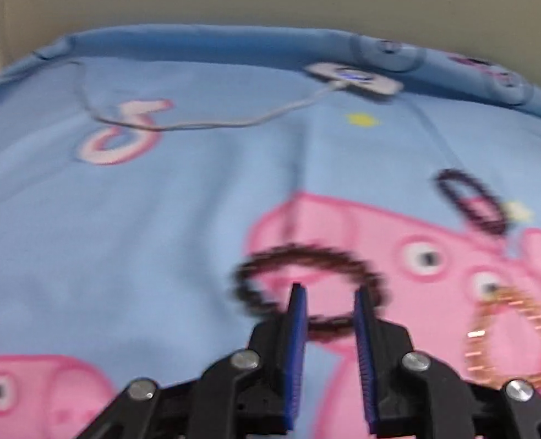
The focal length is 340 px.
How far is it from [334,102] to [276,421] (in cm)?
28.9

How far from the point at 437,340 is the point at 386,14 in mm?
348

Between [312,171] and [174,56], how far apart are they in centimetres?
25.7

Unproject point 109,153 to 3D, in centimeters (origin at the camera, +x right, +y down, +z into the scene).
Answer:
(-12.7, -5.0, 24.0)

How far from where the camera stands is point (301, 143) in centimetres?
25.2

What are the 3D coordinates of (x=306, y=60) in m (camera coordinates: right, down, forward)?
(0.035, -0.180, 0.353)

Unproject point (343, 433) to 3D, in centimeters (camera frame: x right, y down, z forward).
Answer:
(2.6, 8.7, 11.6)

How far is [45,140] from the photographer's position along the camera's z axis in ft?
0.831

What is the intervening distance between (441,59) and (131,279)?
37.2cm

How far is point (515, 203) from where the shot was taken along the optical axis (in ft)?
0.706

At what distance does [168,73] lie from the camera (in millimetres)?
339

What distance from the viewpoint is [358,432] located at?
0.116 meters

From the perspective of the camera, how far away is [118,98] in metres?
0.303

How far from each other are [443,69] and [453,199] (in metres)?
0.201

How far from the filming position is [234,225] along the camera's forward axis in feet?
0.633

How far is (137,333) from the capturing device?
14.5 centimetres

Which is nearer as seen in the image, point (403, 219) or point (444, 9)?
point (403, 219)

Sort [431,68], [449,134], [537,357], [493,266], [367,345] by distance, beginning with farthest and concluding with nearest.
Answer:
[431,68] > [449,134] > [493,266] > [537,357] > [367,345]

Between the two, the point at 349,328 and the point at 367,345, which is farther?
the point at 349,328

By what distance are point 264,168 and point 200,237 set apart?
0.071 m

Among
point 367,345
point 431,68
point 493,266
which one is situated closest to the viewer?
point 367,345

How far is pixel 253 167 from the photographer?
9.05 inches

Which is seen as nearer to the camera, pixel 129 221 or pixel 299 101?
pixel 129 221
